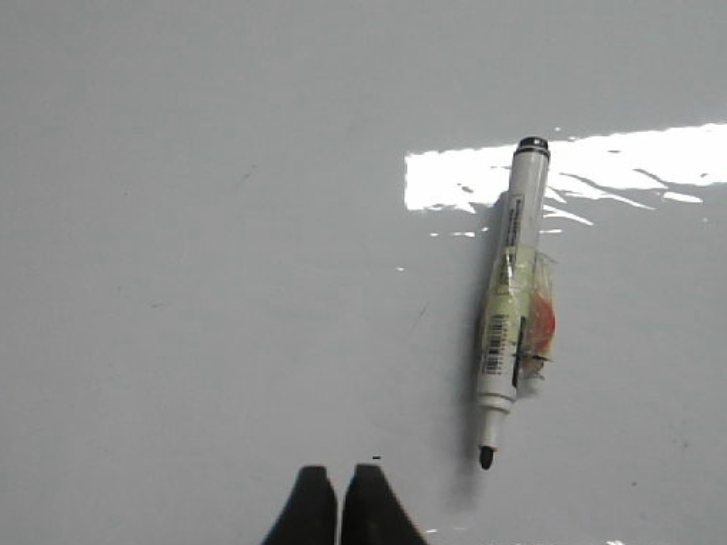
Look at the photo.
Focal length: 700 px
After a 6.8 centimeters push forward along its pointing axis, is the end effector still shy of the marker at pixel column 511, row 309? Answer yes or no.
yes
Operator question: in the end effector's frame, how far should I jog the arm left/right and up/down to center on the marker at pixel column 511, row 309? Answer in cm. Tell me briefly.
Shift 6.8 centimeters to the right and 2.0 centimeters down.
